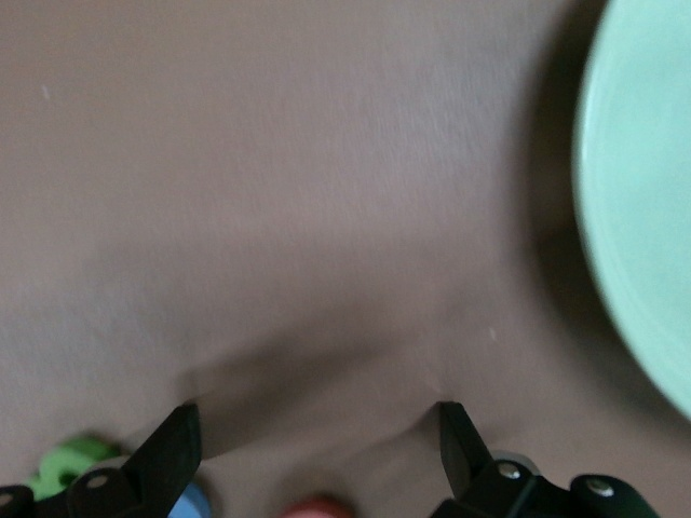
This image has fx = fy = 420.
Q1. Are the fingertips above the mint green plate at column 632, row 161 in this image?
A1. no

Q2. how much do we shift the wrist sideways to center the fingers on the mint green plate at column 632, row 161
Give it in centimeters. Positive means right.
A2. +10

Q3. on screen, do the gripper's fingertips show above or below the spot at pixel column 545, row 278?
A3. below

